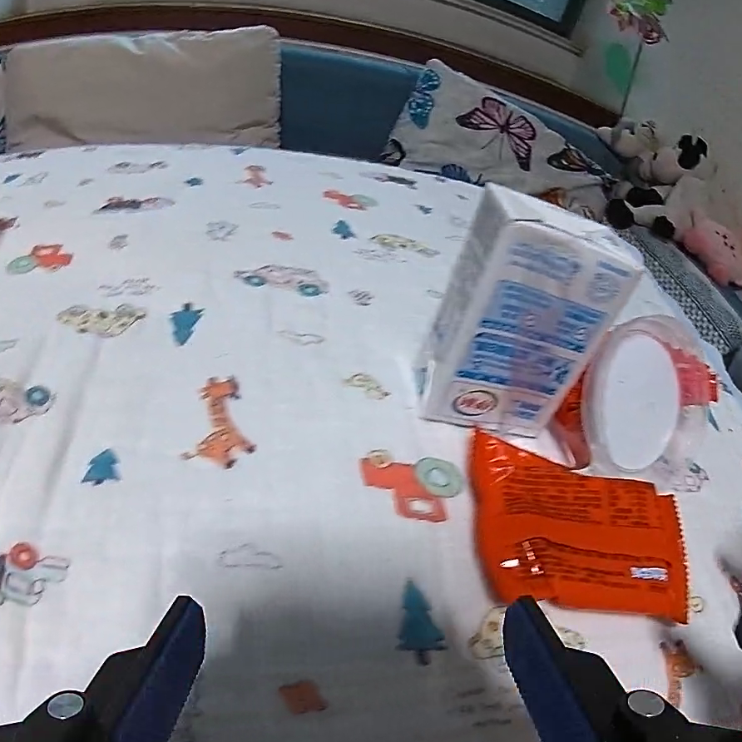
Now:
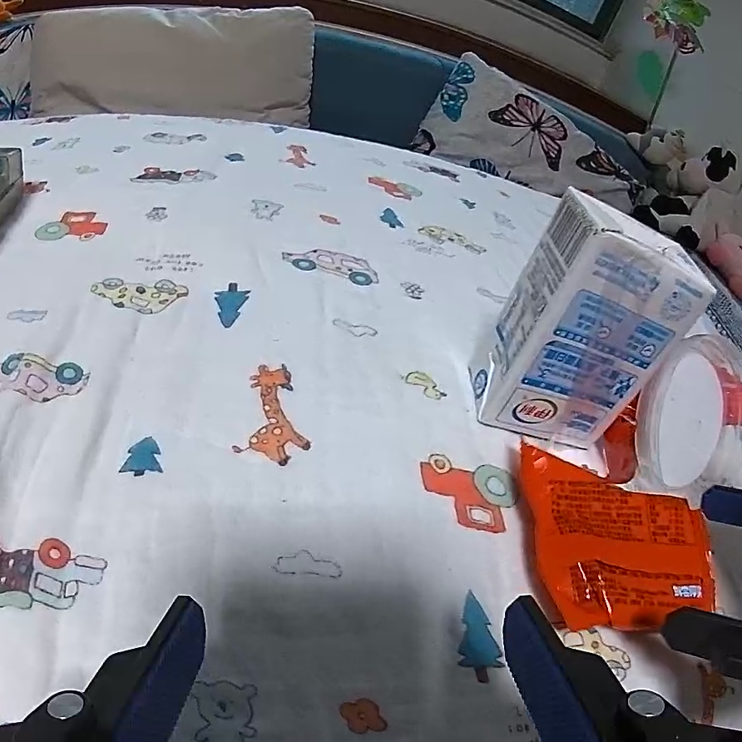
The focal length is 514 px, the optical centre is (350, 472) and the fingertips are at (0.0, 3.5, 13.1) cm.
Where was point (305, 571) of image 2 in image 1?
[247, 563]
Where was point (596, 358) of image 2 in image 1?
[528, 346]
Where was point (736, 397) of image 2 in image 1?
[693, 377]
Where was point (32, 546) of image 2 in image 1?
[4, 550]
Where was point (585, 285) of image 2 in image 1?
[504, 276]
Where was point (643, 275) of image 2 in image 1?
[563, 260]
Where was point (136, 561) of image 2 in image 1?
[95, 561]
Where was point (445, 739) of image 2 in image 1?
[386, 721]
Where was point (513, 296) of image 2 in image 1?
[447, 294]
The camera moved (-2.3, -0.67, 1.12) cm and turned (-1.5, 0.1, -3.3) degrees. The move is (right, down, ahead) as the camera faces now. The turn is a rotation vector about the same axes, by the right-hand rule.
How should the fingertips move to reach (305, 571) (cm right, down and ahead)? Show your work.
Same point in image 1: (247, 563)
Lens distortion: small
Without the rotation = (247, 563) rotated by (1.5, -0.1, 3.3) degrees = (242, 543)
Parallax in x = 242 - 305 = -63 px
Pixels from centre = 242 - 350 = -108 px
Depth = (focal length * move right - pixels from centre * move ahead) / parallax = (514 * (-2.3) - (-108) * 1.12) / (-63) = (-1182.2 - (-120.96)) / (-63) = -1061.24 / (-63) = 16.8 cm
Right of the camera = (x - centre x) * depth / focal length = (305 - 350) * 16.8 / 514 = -1.5 cm
Down from the camera = (y - centre y) * depth / focal length = (571 - 472) * 16.8 / 514 = 3.2 cm
From the fingertips = (right, down, depth) - fingertips = (-1.5, 3.2, 16.8) - (0.0, 3.5, 13.1) = (-1.5, -0.3, 3.7) cm
Would the fingertips close on that exact spot? no
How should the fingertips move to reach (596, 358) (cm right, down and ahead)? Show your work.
Same point in image 1: (528, 346)
Lens distortion: too large to triangulate
Depth by eye ≈ 18.9 cm
Right of the camera ≈ 10.0 cm
Down from the camera ≈ -4.6 cm
From the fingertips = (right, down, depth) - fingertips = (10.0, -4.6, 18.9) - (0.0, 3.5, 13.1) = (10.0, -8.1, 5.8) cm
Would the fingertips close on that exact spot? no
